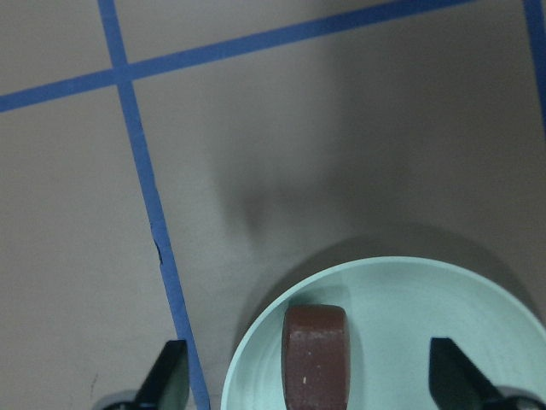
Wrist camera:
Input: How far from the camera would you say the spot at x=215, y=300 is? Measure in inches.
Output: 9.8in.
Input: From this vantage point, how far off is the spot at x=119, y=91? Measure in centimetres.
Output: 23.9cm.
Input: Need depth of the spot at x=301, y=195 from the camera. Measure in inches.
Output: 9.4in.
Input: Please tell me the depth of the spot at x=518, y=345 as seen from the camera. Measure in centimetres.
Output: 22.7cm.
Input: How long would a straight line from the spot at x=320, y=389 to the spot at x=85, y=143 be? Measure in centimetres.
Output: 19.7cm.
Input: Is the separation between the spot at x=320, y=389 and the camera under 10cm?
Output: No.
